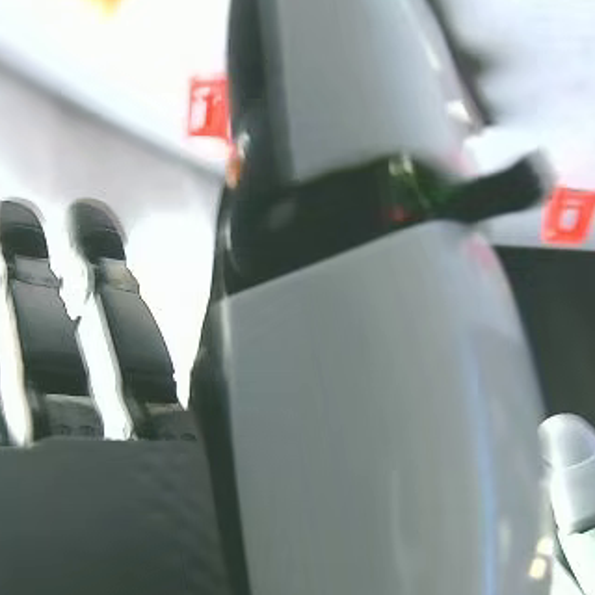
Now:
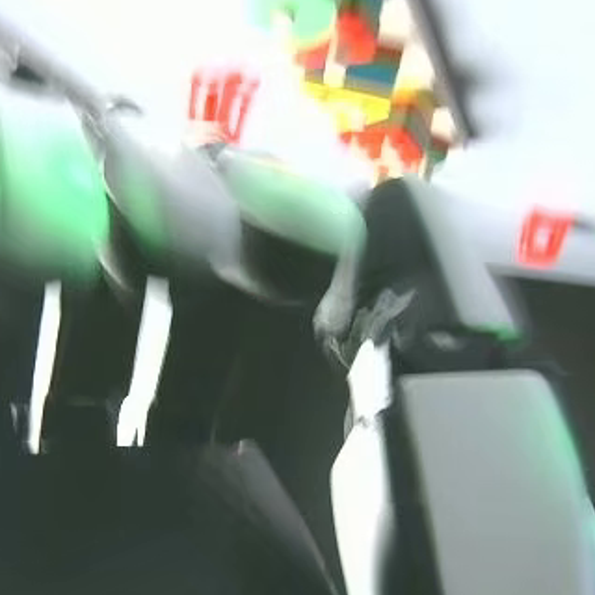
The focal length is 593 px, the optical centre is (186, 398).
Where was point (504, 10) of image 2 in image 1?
out of view
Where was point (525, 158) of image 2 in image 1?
[546, 139]
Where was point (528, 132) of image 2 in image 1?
[548, 113]
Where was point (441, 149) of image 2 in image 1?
hidden
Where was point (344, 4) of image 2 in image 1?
hidden
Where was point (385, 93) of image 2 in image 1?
hidden
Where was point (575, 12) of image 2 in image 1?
out of view
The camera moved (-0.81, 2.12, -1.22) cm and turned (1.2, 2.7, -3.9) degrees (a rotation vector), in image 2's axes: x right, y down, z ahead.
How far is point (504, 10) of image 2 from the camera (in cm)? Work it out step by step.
Match in image 1: out of view, so can't triangulate
Depth by eye ≈ 26.0 cm
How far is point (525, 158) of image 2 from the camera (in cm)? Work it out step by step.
Match in image 1: (546, 139)
Lens distortion: too large to triangulate
Depth by eye ≈ 40.8 cm
